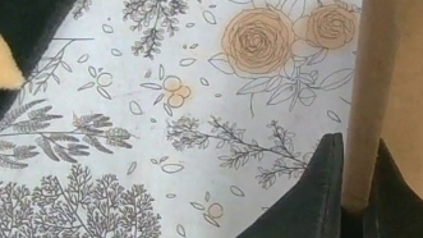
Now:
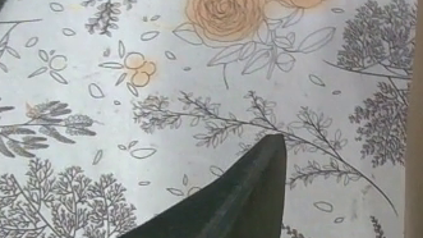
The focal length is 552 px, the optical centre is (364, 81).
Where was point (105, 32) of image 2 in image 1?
[148, 55]
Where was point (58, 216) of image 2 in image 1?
[92, 218]
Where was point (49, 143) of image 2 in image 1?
[90, 152]
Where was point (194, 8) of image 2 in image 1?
[229, 40]
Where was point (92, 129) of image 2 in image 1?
[129, 142]
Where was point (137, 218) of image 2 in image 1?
[161, 226]
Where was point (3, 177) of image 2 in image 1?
[47, 178]
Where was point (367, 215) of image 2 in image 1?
out of view
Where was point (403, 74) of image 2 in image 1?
hidden
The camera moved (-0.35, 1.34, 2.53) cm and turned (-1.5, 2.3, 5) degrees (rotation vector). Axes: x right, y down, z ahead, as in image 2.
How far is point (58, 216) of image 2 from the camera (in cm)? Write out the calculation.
Same point in image 1: (92, 218)
Lens distortion: small
Without the rotation = (92, 218) rotated by (1.5, -2.3, -5) degrees = (79, 230)
Parallax in x = 79 - 58 = 21 px
Pixels from centre = 79 - 364 = -285 px
Depth = (focal length * move right - pixels from centre * move ahead) / parallax = (552 * (-0.35) - (-285) * 2.53) / 21 = (-193.2 - (-721.05)) / 21 = 527.85 / 21 = 25.1 cm
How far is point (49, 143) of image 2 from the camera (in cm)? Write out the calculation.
Same point in image 1: (90, 152)
Lens distortion: small
Without the rotation = (90, 152) rotated by (1.5, -2.3, -5) degrees = (70, 164)
Parallax in x = 70 - 49 = 21 px
Pixels from centre = 70 - 364 = -294 px
Depth = (focal length * move right - pixels from centre * move ahead) / parallax = (552 * (-0.35) - (-294) * 2.53) / 21 = (-193.2 - (-743.82)) / 21 = 550.62 / 21 = 26.2 cm
